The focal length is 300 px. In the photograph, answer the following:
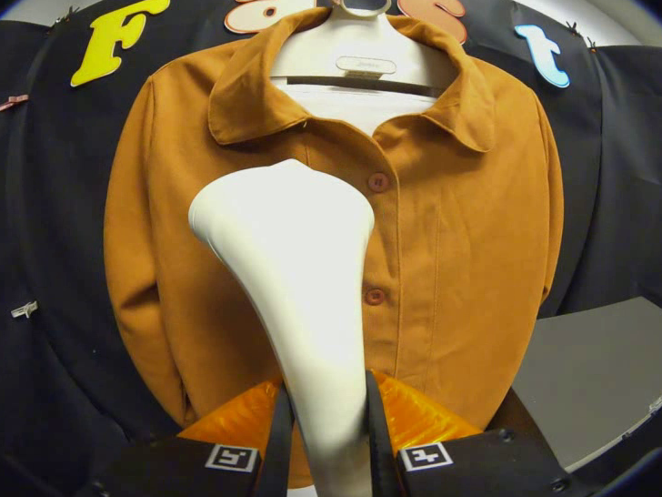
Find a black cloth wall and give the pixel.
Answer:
(652,163)

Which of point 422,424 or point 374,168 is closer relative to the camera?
point 422,424

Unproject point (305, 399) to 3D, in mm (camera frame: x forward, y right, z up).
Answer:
(106, -10, -70)

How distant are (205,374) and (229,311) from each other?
3.22 inches

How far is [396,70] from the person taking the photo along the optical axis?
0.20 m

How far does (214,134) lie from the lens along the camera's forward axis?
7.35 inches

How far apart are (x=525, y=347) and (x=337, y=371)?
267 millimetres

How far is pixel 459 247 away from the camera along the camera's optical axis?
0.23 metres

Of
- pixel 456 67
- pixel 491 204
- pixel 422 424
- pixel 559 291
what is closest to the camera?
pixel 422 424

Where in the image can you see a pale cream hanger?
(361, 45)

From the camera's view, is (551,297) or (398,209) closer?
(398,209)

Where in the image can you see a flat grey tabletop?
(606, 372)

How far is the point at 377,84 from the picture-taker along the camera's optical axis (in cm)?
19.8

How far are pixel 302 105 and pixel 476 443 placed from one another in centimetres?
23.3

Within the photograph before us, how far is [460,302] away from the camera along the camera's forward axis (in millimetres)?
245

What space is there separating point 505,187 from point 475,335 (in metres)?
0.16

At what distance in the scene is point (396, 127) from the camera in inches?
7.74

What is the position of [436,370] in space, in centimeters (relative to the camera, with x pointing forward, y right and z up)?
(26.0, 10.4, -13.9)

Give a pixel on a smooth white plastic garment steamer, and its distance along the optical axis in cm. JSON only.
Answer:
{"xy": [297, 272], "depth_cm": 11.4}

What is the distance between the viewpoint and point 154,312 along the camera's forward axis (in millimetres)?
220

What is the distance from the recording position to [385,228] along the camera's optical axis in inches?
8.83
